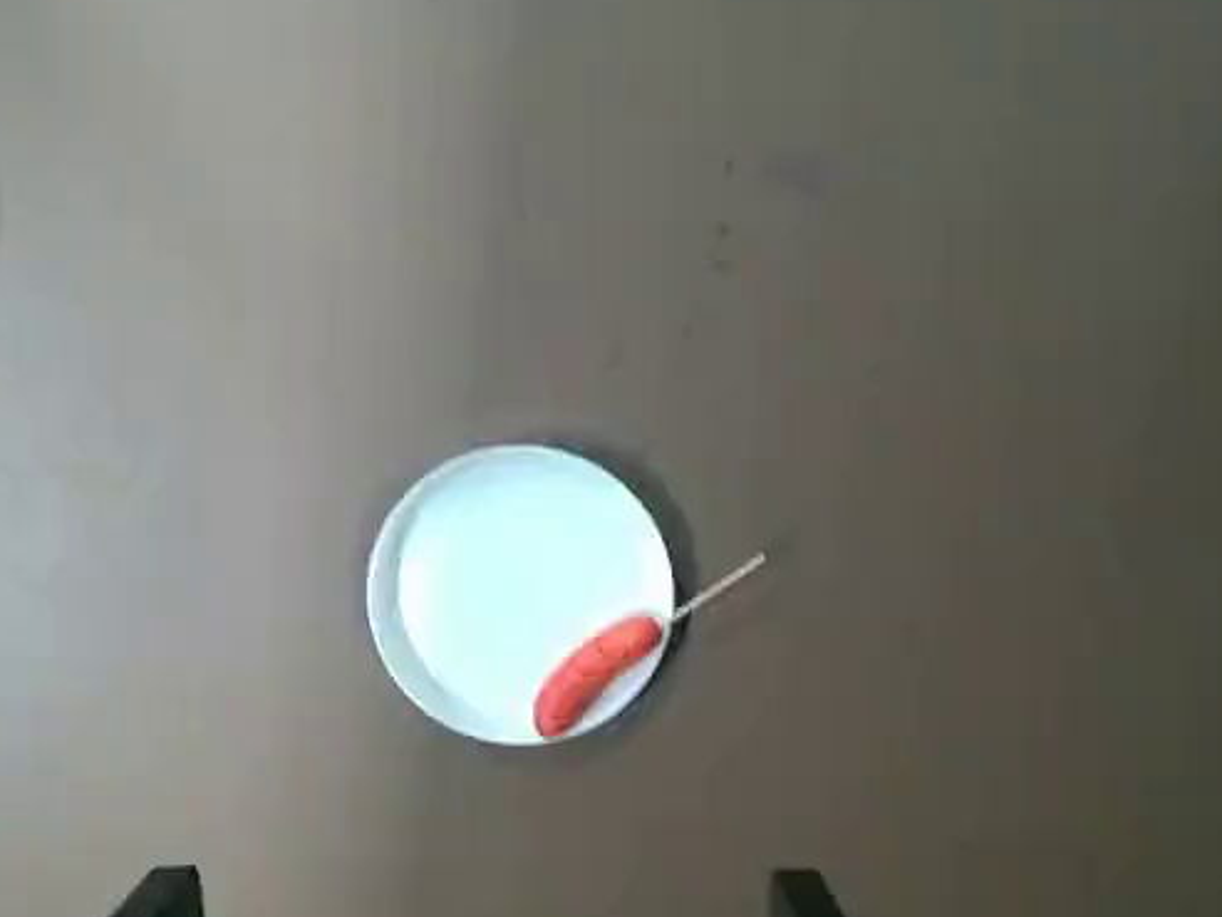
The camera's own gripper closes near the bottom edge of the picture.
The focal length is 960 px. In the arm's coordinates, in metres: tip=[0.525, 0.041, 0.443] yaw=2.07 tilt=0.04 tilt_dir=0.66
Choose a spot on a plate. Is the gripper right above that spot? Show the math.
Plate: pixel (511, 551)
Where the gripper would land: (529, 518)
Error right in the image ≈ -0.011 m
Error up in the image ≈ -0.020 m
Image right, in the arm's axes = (cos(yaw), sin(yaw)) = (cos(2.07), sin(2.07)) = (-0.479, 0.878)
Image up, in the arm's axes = (-sin(yaw), cos(yaw)) = (-0.878, -0.479)
Move = error right × image right + error up × image up = -0.011 × (-0.479, 0.878) + (-0.020) × (-0.878, -0.479) = (0.023, 0.000) m
New position = tip + move = (0.525, 0.041) + (0.023, 0.000) = (0.548, 0.041) m
Length of the move = √(0.023² + 0.000²) = 0.023 m
Lined up (within 0.02 m)? 0.023 ≥ 0.02, so no
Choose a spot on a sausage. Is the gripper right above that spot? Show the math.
Sausage: pixel (618, 648)
Where the gripper would land: (529, 518)
Error right in the image ≈ 0.053 m
Error up in the image ≈ -0.074 m
Image right, in the arm's axes = (cos(yaw), sin(yaw)) = (cos(2.07), sin(2.07)) = (-0.479, 0.878)
Image up, in the arm's axes = (-sin(yaw), cos(yaw)) = (-0.878, -0.479)
Move = error right × image right + error up × image up = 0.053 × (-0.479, 0.878) + (-0.074) × (-0.878, -0.479) = (0.040, 0.082) m
New position = tip + move = (0.525, 0.041) + (0.040, 0.082) = (0.565, 0.123) m
Length of the move = √(0.040² + 0.082²) = 0.091 m
Lined up (within 0.02 m)? 0.091 ≥ 0.02, so no
